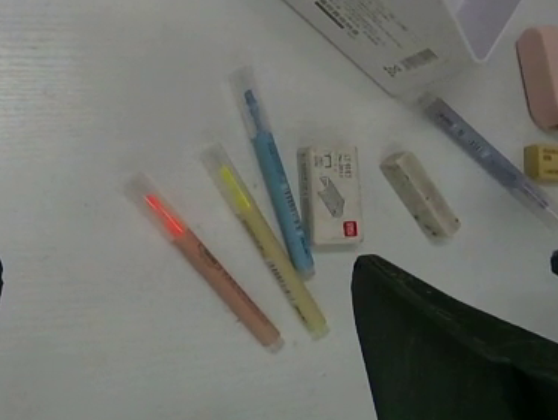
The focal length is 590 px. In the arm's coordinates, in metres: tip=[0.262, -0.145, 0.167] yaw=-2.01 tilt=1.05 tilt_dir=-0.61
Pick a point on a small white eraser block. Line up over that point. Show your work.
Small white eraser block: at (330, 199)
Going straight down, the gripper lands at: (98, 270)
Offset right in the image ~ 0.120 m
Offset up in the image ~ 0.039 m
Image right, in the arm's axes = (cos(yaw), sin(yaw)) = (cos(-2.01), sin(-2.01)) = (-0.425, -0.905)
Image up, in the arm's axes = (-sin(yaw), cos(yaw)) = (0.905, -0.425)
Move = offset right * image right + offset up * image up = 0.120 * (-0.425, -0.905) + 0.039 * (0.905, -0.425) = (-0.016, -0.125) m
Target = tip + move = (0.262, -0.145) + (-0.016, -0.125) = (0.246, -0.270) m
Length of the move = sqrt((-0.016)**2 + (-0.125)**2) = 0.126 m
Lined up before the move (within 0.02 m)? 0.126 >= 0.02, so no
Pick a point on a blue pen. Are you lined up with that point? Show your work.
Blue pen: at (245, 84)
Going straight down, the gripper lands at: (98, 270)
Offset right in the image ~ 0.077 m
Offset up in the image ~ 0.102 m
Image right, in the arm's axes = (cos(yaw), sin(yaw)) = (cos(-2.01), sin(-2.01)) = (-0.425, -0.905)
Image up, in the arm's axes = (-sin(yaw), cos(yaw)) = (0.905, -0.425)
Move = offset right * image right + offset up * image up = 0.077 * (-0.425, -0.905) + 0.102 * (0.905, -0.425) = (0.060, -0.113) m
Target = tip + move = (0.262, -0.145) + (0.060, -0.113) = (0.322, -0.258) m
Length of the move = sqrt(0.060**2 + (-0.113)**2) = 0.128 m
Lined up (within 0.02 m)? 0.128 >= 0.02, so no
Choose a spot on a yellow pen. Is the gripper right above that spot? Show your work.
Yellow pen: at (224, 174)
Going straight down, the gripper lands at: (98, 270)
Offset right in the image ~ 0.065 m
Offset up in the image ~ 0.052 m
Image right, in the arm's axes = (cos(yaw), sin(yaw)) = (cos(-2.01), sin(-2.01)) = (-0.425, -0.905)
Image up, in the arm's axes = (-sin(yaw), cos(yaw)) = (0.905, -0.425)
Move = offset right * image right + offset up * image up = 0.065 * (-0.425, -0.905) + 0.052 * (0.905, -0.425) = (0.019, -0.081) m
Target = tip + move = (0.262, -0.145) + (0.019, -0.081) = (0.281, -0.226) m
Length of the move = sqrt(0.019**2 + (-0.081)**2) = 0.083 m
Lined up (within 0.02 m)? 0.083 >= 0.02, so no
